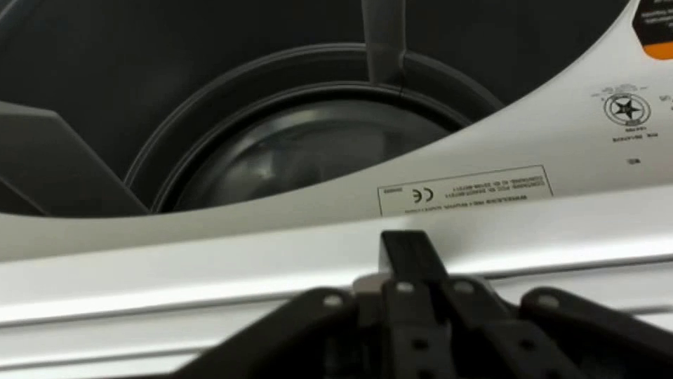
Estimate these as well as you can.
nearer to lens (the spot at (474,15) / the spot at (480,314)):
the spot at (480,314)
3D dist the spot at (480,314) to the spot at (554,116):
14.0 cm
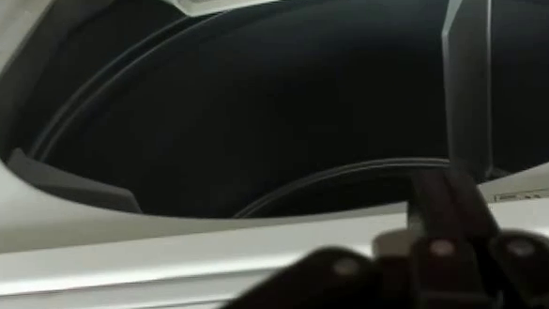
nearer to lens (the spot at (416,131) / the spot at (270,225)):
the spot at (270,225)
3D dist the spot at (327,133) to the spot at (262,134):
10.3 cm
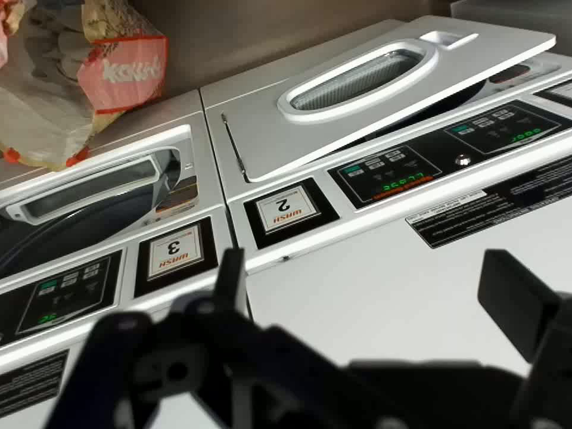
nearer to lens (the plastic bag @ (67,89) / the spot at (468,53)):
the spot at (468,53)
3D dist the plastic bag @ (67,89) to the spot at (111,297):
81.4 cm
